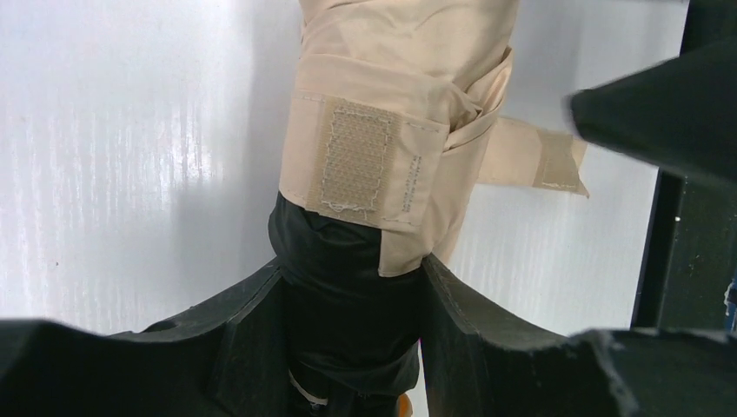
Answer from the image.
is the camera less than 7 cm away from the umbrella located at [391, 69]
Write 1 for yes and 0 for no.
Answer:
0
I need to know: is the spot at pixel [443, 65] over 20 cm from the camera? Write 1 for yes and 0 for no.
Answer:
0
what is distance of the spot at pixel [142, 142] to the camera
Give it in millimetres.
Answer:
Approximately 129 mm
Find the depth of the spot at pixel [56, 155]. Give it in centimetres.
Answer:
Approximately 12.2 cm
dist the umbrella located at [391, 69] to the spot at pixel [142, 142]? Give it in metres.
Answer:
Approximately 0.092 m
